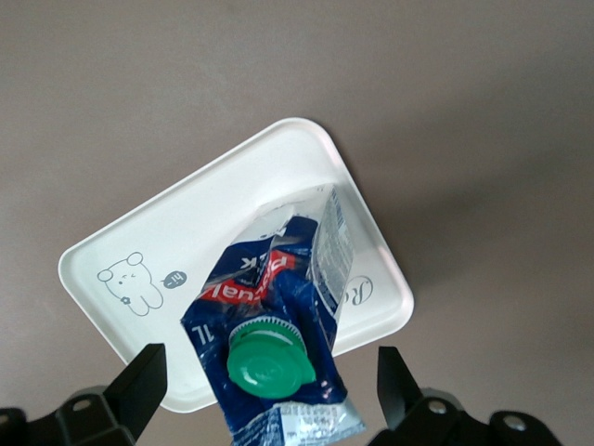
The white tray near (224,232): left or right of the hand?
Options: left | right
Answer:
left
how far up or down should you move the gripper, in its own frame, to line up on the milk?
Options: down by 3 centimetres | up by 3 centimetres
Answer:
up by 3 centimetres
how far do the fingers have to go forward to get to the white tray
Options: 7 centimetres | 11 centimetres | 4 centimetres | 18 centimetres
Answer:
18 centimetres
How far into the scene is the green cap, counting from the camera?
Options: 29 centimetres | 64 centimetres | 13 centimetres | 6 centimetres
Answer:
13 centimetres
